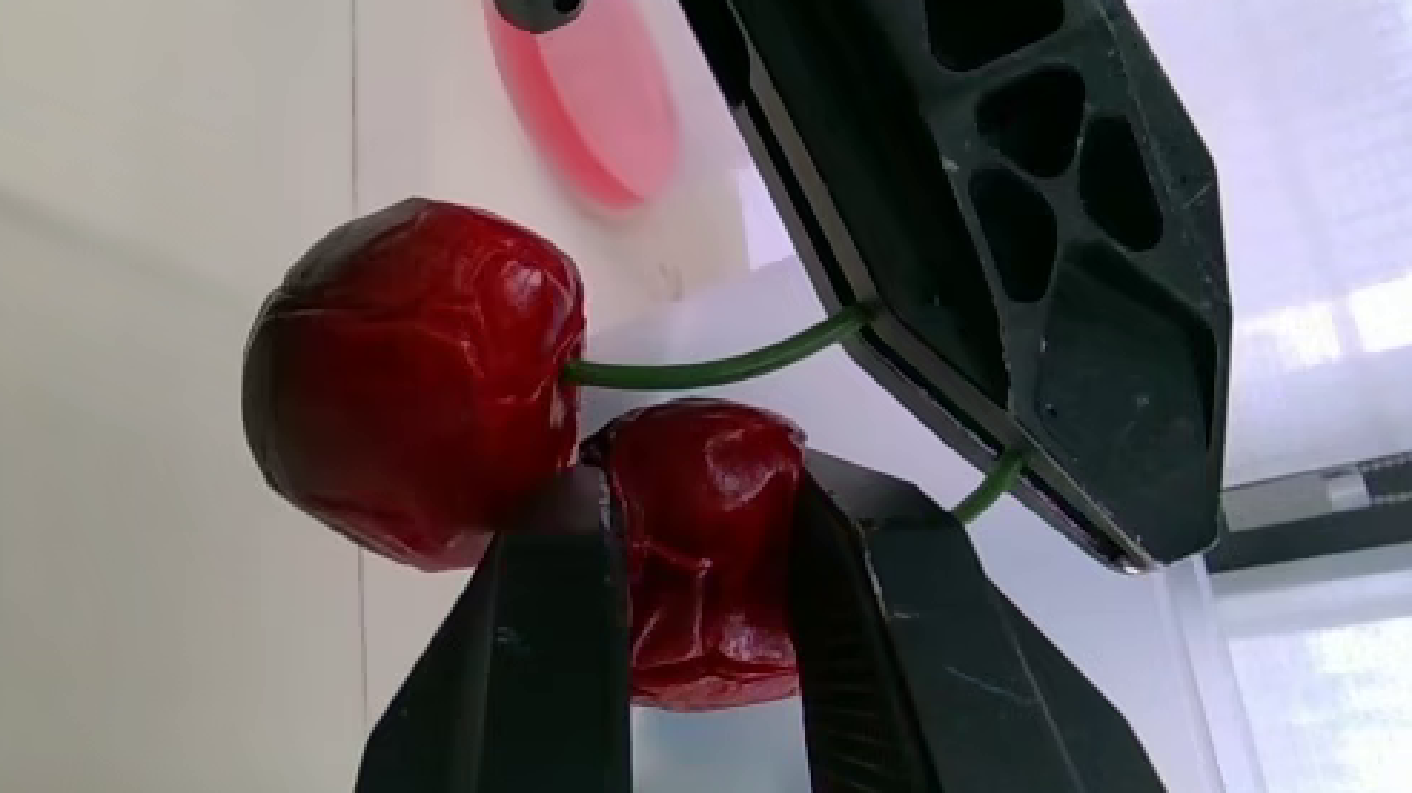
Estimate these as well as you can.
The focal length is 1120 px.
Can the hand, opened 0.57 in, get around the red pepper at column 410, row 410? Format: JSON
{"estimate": false}
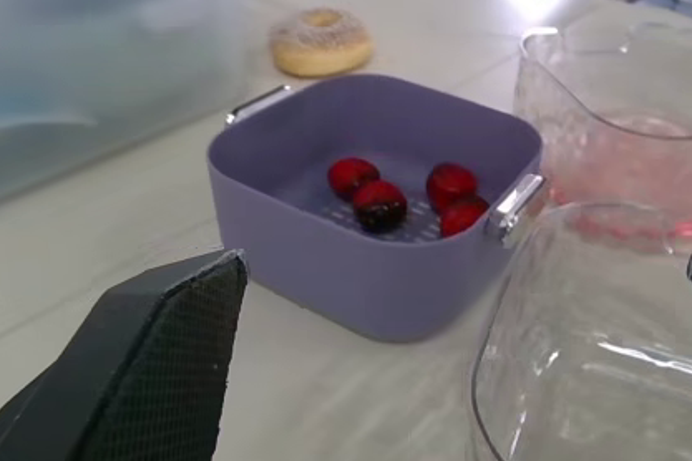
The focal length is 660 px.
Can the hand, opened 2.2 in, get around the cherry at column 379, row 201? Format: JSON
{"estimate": true}
